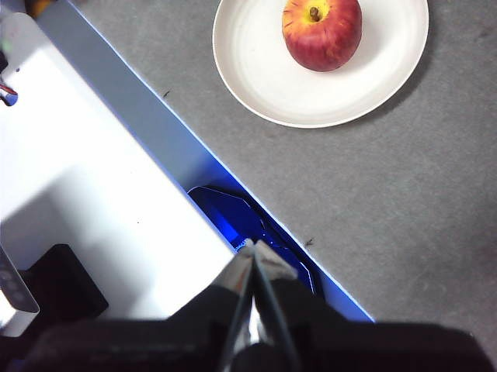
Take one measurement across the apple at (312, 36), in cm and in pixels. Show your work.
Actual size ≈ 6.5 cm
Edges: (283, 36), (360, 36)
Apparent size = 360 − 283 = 77 px
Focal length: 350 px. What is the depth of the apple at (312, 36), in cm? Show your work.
Distance = focal length × actual size ÷ apparent size = 350 × 6.5 ÷ 77 = 29.5 cm
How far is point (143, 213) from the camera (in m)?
0.367
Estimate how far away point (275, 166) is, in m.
0.344
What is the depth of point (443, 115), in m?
0.317
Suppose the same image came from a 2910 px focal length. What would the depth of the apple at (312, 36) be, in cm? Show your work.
Distance = focal length × actual size ÷ apparent size = 2910 × 6.5 ÷ 77 = 245.6 cm
